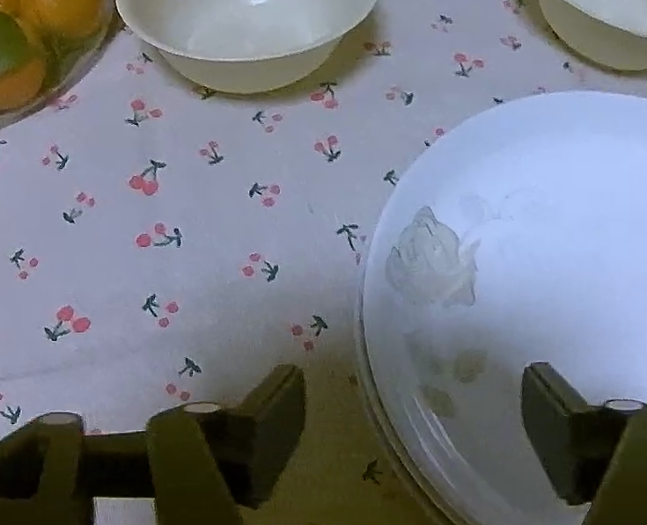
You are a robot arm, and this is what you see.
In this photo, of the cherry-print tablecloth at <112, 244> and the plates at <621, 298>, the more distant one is the cherry-print tablecloth.
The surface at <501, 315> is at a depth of 195 millimeters.
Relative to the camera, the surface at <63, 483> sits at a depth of 79 millimeters.
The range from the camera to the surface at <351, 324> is 226 millimeters.
